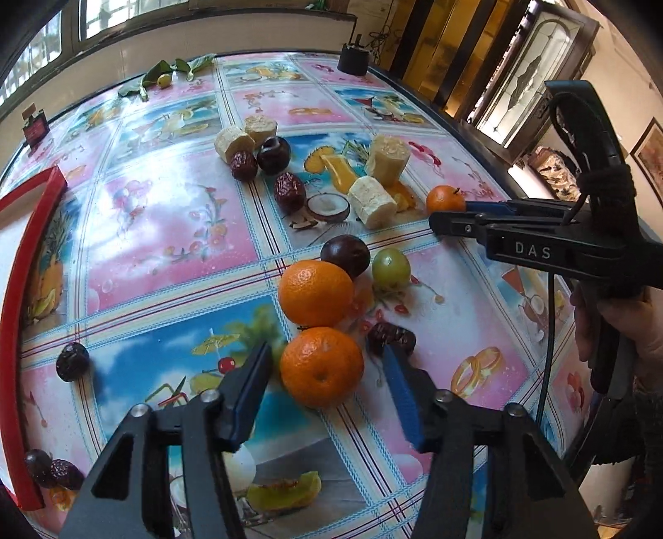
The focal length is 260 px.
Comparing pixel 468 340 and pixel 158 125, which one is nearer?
pixel 468 340

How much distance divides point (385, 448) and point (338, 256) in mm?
100

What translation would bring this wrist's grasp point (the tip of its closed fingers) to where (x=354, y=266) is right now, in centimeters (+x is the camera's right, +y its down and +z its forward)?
(1.3, -4.2, 0.2)

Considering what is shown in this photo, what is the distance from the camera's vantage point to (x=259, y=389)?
0.090 meters

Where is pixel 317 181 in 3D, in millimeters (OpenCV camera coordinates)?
(-8, -74, 181)

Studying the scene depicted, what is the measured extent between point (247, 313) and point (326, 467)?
86 millimetres

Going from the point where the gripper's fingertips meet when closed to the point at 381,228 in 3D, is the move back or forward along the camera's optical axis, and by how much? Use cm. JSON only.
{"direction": "forward", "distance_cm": 4.0}

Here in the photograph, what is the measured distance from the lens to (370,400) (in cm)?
11.6

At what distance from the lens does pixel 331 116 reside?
0.238 m

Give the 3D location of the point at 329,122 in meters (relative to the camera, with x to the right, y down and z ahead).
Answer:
(0.000, -0.165, 0.230)

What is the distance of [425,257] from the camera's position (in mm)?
167

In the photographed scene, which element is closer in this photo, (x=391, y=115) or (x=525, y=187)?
(x=391, y=115)

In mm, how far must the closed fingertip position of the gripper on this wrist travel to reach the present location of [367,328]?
23

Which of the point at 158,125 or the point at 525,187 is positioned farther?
the point at 525,187

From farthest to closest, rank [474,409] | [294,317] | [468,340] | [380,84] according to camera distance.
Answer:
1. [380,84]
2. [468,340]
3. [294,317]
4. [474,409]

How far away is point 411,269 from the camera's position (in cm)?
16.0

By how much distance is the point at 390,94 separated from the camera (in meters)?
0.323

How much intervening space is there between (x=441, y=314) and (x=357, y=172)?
0.423 feet

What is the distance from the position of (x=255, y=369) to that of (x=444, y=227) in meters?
0.149

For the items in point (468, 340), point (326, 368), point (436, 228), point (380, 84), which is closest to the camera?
point (326, 368)

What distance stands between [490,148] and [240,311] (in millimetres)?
1433

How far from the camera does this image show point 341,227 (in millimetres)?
164

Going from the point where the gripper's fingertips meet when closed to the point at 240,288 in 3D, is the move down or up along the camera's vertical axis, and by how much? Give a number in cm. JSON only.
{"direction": "up", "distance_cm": 3.1}

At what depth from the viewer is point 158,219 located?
0.139 m

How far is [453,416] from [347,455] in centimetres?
6.1

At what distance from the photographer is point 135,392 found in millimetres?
92

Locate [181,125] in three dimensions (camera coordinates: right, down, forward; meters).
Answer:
(-0.149, -0.157, 0.192)
